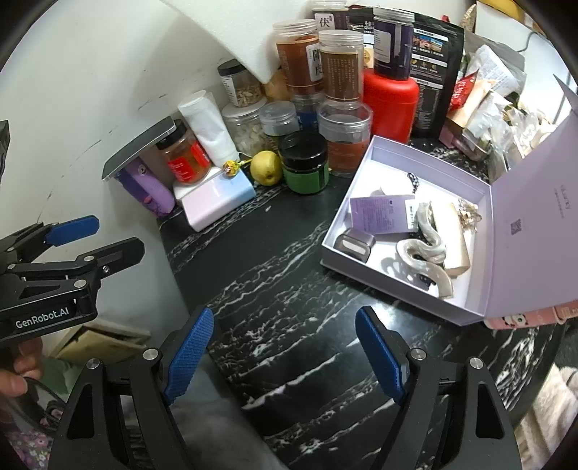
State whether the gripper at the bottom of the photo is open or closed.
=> The gripper is open.
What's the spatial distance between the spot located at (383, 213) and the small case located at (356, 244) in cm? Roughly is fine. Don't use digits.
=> seven centimetres
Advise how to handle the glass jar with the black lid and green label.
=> Grip its sides firmly and keep it upright.
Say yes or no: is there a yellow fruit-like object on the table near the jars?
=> Yes, there is a round yellow object beside the jars.
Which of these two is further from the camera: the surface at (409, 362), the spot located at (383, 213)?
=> the spot located at (383, 213)
